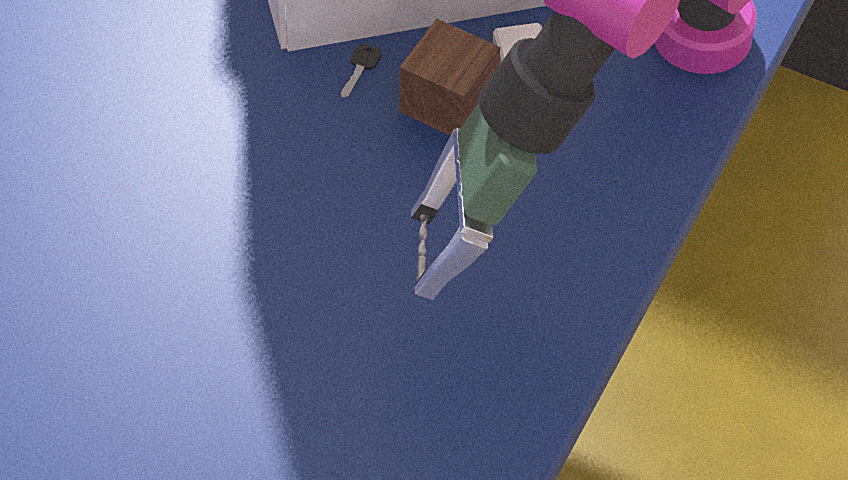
- the cube seen at (445, 76) depth from viewpoint: 1.70 meters
- the key seen at (361, 64) z distance from camera: 1.77 meters
- the point at (412, 187) distance from lens: 1.70 meters
- the point at (297, 475) depth estimate: 1.56 meters
- the point at (291, 11) range from camera: 1.74 meters
- estimated depth of the point at (387, 272): 1.66 meters
- the point at (671, 51) distance to camera: 1.76 meters
- estimated 3D distance, the cube seen at (445, 76) to the point at (297, 475): 0.33 meters
